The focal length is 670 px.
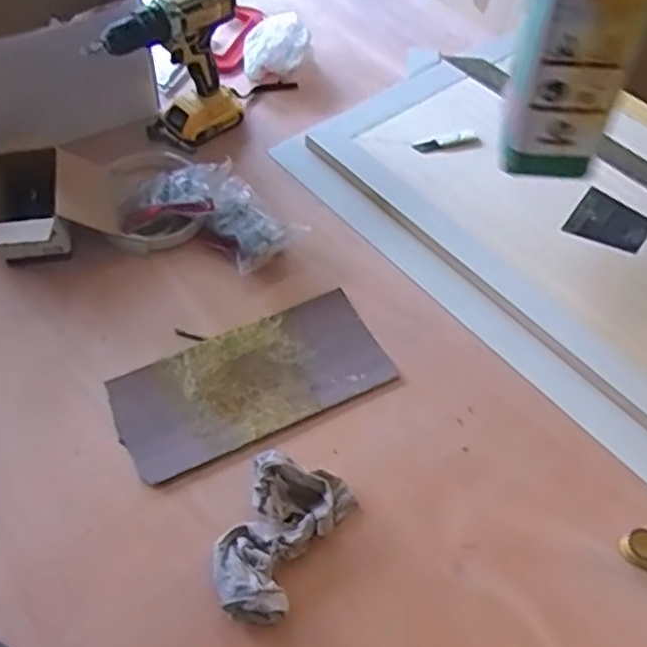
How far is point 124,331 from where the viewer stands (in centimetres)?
80.9

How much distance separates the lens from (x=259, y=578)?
2.016 feet

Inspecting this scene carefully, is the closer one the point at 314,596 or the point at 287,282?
the point at 314,596

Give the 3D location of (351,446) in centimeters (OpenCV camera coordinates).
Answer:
(3.1, 13.9, 74.4)

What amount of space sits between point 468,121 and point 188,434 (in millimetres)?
633

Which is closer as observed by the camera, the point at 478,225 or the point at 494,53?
the point at 478,225

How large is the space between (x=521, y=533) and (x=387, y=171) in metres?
0.560

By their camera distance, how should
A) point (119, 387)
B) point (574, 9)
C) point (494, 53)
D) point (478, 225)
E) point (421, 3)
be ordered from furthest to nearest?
point (421, 3) > point (494, 53) > point (478, 225) > point (119, 387) > point (574, 9)

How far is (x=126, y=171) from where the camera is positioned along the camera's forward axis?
939 mm

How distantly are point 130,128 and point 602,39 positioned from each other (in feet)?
2.137

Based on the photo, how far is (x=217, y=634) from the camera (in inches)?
24.02

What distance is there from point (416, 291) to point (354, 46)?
553mm

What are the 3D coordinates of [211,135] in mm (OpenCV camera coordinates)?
(-170, -280, 1022)

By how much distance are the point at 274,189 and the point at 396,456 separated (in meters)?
0.467

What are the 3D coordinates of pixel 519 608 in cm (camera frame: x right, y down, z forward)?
(19.3, 28.1, 64.6)

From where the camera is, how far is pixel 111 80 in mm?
920

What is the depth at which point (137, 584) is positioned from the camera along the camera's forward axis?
2.097ft

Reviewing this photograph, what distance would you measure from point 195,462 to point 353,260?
13.46 inches

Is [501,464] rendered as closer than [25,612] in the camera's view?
No

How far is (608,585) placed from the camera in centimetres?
65.8

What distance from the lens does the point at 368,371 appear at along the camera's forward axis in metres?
0.792

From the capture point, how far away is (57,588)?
63.4 centimetres

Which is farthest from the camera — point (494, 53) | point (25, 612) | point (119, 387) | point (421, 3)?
point (421, 3)
